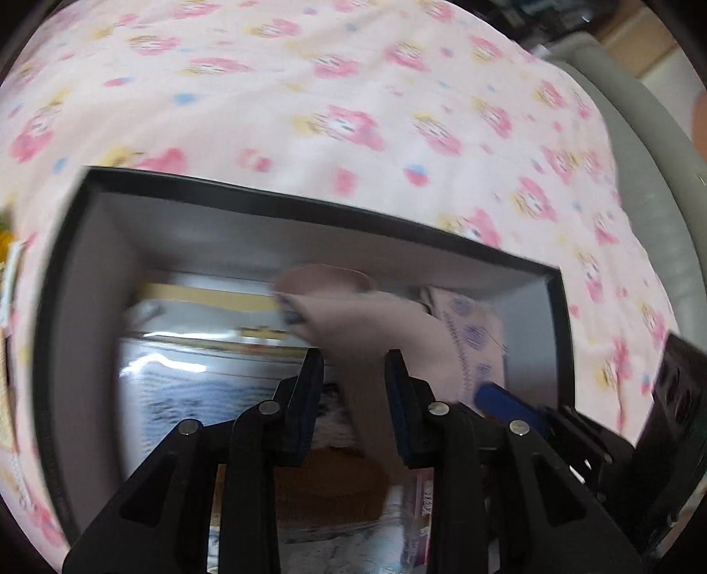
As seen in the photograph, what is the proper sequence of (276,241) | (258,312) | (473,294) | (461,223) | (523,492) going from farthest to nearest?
(461,223) > (473,294) > (258,312) > (276,241) > (523,492)

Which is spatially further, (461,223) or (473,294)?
(461,223)

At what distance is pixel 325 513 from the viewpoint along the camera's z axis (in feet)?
0.37

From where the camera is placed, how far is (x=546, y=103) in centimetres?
38.9

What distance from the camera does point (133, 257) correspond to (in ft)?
0.40

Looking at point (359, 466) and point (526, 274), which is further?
point (526, 274)

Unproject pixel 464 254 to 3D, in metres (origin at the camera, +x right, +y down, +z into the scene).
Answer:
(0.062, -0.019, 0.142)

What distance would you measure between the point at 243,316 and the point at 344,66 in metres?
0.39

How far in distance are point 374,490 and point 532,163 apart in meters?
0.54

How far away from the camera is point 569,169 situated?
1.272ft

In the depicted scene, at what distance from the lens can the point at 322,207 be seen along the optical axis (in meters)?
0.10

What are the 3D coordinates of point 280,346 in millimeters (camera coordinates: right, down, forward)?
(-40, 33, 148)

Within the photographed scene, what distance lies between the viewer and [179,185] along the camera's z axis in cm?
8.4

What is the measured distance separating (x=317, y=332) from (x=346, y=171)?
175 millimetres

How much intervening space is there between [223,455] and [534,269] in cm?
21.2

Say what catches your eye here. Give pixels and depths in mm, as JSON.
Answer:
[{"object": "shiny foil packet", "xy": [199, 380], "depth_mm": 121}, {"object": "pink patterned bedspread", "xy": [354, 88], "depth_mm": 299}, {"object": "black-rimmed box", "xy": [309, 208], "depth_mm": 106}, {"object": "beige cloth", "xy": [367, 318], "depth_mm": 130}, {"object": "shell-patterned cloth", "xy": [469, 322], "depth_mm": 172}, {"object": "brown comb", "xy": [332, 481], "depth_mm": 121}]

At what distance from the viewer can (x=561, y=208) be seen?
1.178 feet

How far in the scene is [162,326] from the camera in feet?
0.41
